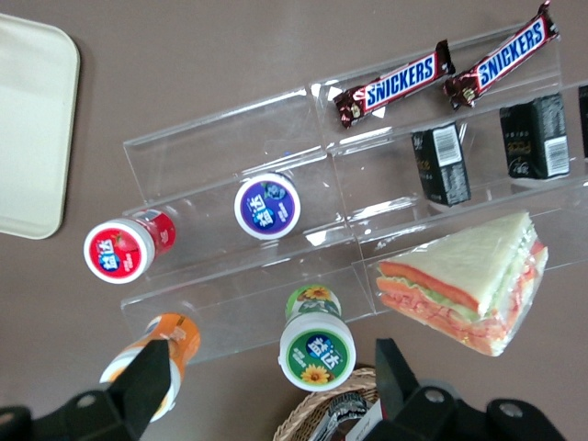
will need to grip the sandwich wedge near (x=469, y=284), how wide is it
11.4 centimeters
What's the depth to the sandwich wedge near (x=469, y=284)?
23.5 centimeters
